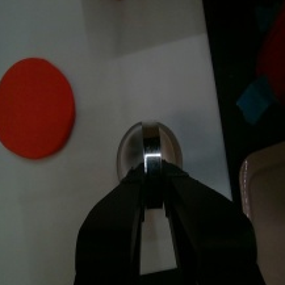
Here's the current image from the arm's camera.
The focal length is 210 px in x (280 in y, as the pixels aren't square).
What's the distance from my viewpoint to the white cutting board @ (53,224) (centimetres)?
21 cm

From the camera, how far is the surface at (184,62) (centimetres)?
20 cm

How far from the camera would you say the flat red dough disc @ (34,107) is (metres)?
0.21 m

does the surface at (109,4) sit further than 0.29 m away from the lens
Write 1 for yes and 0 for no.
0

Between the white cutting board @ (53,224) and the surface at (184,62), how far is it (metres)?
0.18 m

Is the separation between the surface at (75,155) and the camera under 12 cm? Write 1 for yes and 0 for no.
0

